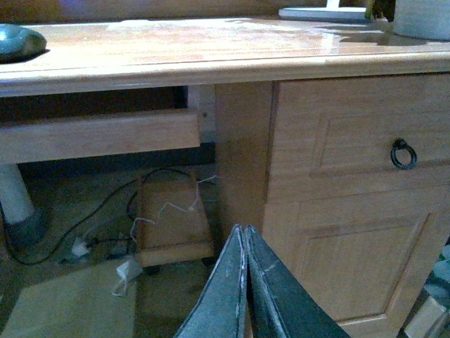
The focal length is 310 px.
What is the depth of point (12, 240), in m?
1.186
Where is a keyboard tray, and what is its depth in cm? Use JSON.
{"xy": [84, 137], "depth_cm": 36.8}
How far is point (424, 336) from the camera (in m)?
0.785
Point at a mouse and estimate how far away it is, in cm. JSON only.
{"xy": [9, 41], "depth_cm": 35.3}
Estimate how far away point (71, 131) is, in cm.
36.2
